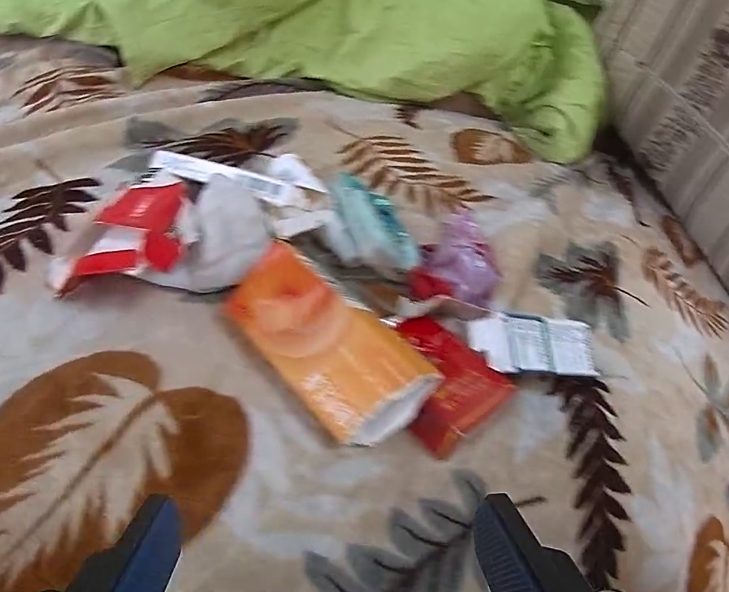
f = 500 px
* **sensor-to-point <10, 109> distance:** 37.1 cm
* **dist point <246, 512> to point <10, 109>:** 44.2 cm
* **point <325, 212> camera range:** 31.7 cm
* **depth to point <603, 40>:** 66.2 cm
